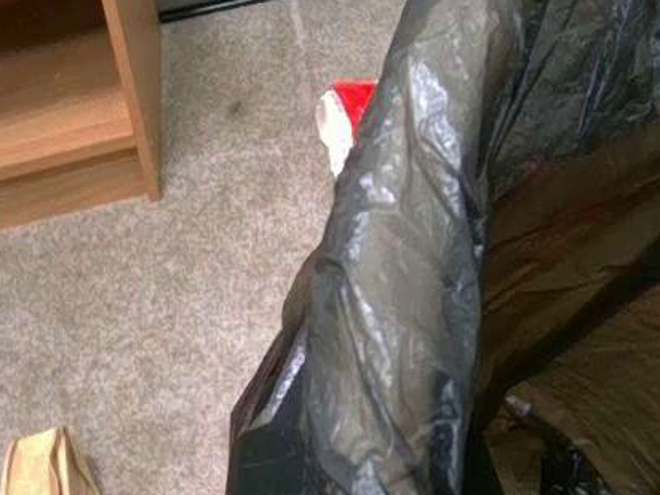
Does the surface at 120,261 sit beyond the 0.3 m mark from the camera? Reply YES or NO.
YES
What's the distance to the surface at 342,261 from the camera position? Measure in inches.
~4.5 in
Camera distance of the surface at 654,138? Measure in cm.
~18.5 cm
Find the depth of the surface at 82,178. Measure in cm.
~84.9 cm
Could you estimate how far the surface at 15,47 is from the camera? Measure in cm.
~95.9 cm
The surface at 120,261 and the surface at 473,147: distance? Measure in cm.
~73.5 cm
